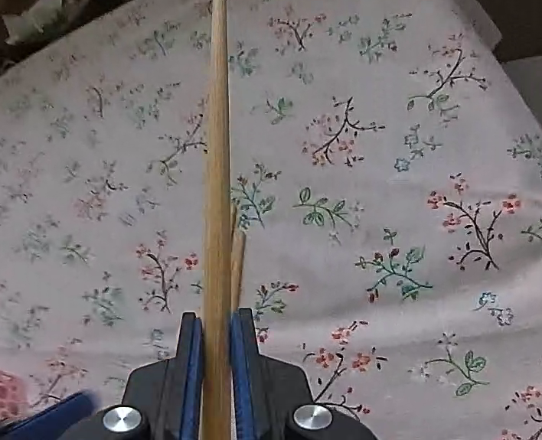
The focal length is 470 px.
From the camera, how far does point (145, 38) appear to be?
438mm

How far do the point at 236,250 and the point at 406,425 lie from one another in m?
0.15

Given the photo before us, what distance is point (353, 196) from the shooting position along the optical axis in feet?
0.92

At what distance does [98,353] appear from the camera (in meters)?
0.30

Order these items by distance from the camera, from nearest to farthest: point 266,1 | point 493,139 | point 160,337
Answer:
point 493,139 → point 160,337 → point 266,1

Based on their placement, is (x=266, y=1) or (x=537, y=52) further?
(x=537, y=52)

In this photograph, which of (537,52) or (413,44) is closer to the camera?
(413,44)

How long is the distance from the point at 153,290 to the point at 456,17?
296 mm

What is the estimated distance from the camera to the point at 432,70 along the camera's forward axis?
0.966 ft

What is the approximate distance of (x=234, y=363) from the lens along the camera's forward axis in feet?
0.33

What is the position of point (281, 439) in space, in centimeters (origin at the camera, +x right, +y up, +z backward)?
(0.3, -3.8, -7.6)

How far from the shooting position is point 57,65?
500mm

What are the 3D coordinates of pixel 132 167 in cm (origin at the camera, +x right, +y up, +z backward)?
(-11.1, 4.3, -36.8)

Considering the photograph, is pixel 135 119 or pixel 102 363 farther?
pixel 135 119

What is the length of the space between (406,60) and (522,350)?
20.4 centimetres

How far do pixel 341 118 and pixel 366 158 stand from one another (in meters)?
0.04

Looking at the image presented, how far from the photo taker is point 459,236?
24.3cm

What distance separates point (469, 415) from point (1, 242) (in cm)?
41.2

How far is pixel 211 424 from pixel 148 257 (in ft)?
0.74

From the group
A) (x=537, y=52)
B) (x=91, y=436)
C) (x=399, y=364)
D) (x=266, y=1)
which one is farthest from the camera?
(x=537, y=52)

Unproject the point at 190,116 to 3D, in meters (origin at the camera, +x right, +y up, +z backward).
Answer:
(-0.064, 0.082, -0.367)

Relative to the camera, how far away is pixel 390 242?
259mm

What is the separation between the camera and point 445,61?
29.3 cm
